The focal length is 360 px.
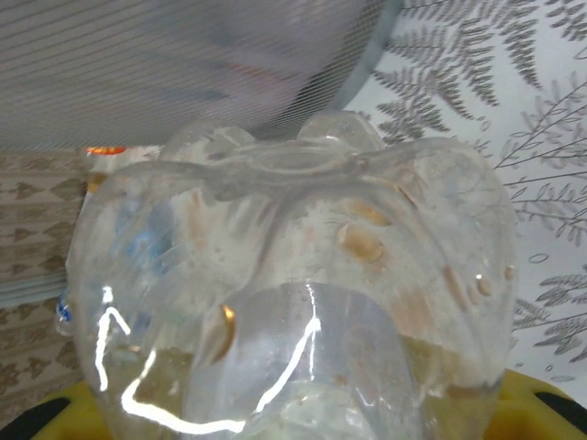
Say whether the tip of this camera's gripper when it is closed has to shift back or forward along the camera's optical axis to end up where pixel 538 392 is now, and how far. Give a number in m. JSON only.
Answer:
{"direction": "back", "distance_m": 0.031}

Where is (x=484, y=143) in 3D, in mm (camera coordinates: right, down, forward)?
(94, -38, 177)

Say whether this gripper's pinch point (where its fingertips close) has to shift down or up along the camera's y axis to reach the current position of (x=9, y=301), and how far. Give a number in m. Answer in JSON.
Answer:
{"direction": "down", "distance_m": 0.153}

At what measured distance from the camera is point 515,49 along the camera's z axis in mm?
164

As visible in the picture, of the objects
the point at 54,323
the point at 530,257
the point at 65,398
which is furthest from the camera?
the point at 54,323

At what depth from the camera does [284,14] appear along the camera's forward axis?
152 millimetres

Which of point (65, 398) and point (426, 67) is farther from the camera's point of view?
point (426, 67)

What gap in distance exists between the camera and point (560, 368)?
164 mm

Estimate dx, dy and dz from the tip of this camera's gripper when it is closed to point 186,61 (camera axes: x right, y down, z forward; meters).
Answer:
(-0.045, -0.099, 0.049)

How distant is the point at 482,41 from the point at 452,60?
1.5cm

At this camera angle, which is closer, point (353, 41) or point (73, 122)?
point (73, 122)

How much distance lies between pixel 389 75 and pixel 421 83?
0.022 meters

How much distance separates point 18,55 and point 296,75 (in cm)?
12.3

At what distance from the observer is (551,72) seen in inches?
6.11

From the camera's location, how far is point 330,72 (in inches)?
7.97

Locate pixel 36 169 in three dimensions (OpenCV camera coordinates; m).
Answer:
(-0.432, -0.084, 0.588)

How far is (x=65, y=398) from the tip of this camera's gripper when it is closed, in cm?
5.2

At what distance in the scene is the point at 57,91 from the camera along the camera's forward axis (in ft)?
0.394

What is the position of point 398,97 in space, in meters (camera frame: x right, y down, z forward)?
(0.059, -0.071, 0.207)

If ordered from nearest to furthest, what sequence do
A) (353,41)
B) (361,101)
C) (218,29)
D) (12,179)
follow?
(218,29) < (353,41) < (361,101) < (12,179)

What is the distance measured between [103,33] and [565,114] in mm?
183

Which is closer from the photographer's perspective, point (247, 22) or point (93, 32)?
point (93, 32)

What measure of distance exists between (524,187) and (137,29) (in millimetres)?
175

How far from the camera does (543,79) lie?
0.158m

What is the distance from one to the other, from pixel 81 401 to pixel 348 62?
197 millimetres

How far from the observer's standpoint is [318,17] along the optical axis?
0.544ft

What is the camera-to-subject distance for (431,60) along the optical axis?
0.628ft
